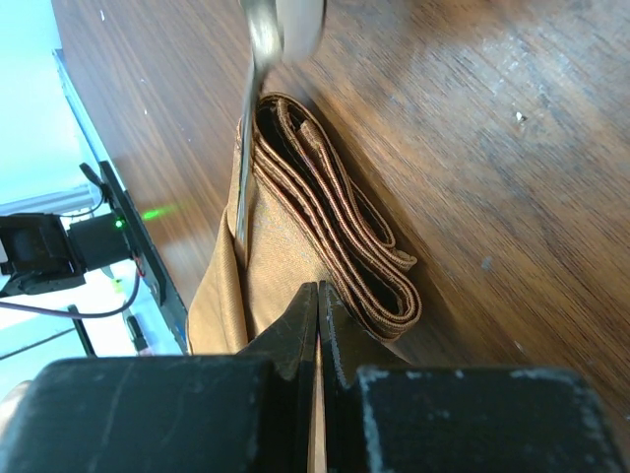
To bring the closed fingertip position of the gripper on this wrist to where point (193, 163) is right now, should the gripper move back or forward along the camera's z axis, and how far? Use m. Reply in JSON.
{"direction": "forward", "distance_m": 0.093}

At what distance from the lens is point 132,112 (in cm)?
32.3

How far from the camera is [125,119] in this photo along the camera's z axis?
0.351m

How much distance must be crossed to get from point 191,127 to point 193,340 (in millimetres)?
152

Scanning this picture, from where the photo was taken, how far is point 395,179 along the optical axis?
4.35 inches

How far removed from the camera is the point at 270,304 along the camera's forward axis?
0.632 ft

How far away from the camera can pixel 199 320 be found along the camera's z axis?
10.44 inches

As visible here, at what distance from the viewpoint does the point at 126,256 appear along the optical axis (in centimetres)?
48.2

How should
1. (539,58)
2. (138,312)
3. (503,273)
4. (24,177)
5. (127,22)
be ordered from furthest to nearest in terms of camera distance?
(138,312)
(24,177)
(127,22)
(503,273)
(539,58)

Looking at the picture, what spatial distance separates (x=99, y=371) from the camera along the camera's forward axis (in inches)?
1.31

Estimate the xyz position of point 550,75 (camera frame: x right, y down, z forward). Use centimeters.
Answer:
(4.2, -3.1, 7.0)

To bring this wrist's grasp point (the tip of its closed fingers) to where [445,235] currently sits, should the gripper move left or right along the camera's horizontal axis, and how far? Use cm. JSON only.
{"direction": "right", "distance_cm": 3.4}

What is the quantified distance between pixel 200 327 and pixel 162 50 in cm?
17.5

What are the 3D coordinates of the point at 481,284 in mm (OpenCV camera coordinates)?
(41, 11, 99)

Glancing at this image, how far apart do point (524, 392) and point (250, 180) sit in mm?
122

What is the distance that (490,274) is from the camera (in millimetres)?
95

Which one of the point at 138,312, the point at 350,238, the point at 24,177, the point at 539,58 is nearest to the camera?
the point at 539,58

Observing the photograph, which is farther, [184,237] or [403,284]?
[184,237]

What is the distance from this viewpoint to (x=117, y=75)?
32.1cm

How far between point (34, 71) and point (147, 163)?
373mm

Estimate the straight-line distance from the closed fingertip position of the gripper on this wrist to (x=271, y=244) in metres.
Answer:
0.031

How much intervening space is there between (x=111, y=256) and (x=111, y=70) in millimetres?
226

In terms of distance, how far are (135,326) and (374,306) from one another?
35.80 inches

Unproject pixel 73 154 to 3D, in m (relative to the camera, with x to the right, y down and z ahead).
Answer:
(-0.456, -0.161, 0.700)

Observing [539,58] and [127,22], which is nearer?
[539,58]

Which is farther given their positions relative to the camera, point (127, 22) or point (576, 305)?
point (127, 22)

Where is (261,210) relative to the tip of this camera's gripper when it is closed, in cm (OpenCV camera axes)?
(-2.3, -3.1, 0.7)
